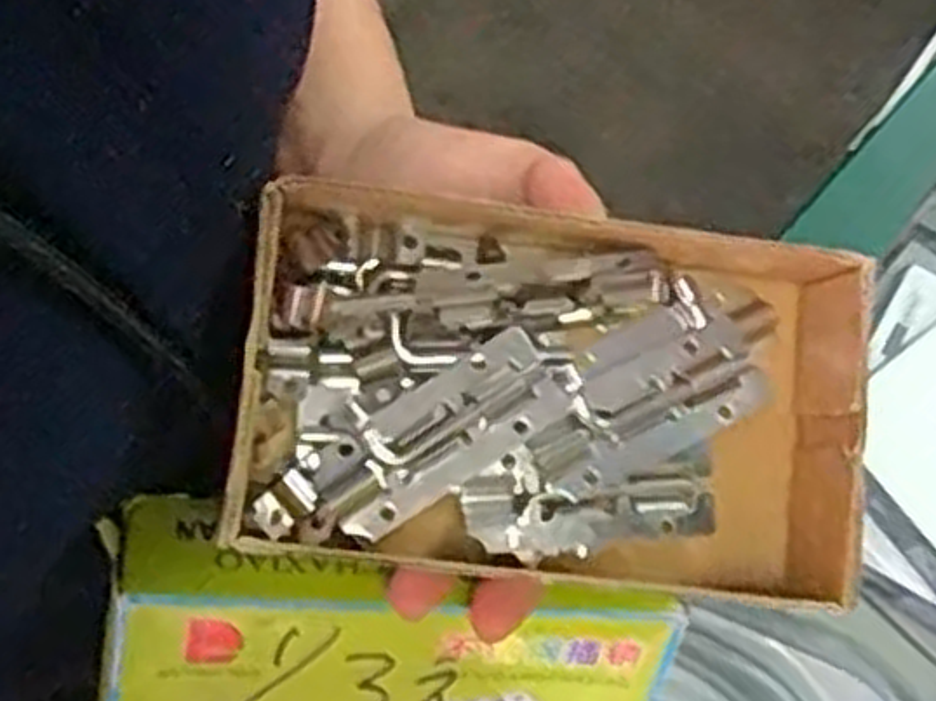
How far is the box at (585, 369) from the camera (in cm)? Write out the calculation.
Edges: (240, 365), (865, 448)
True size ≈ 16.9 cm
Size in the image = √((865 - 240)² + (448 - 365)²) = 630 px
Focal length ≈ 1230 px
Distance from the camera = focal length · true size / size in the image = 1230 · 16.9 / 630 = 33.0 cm
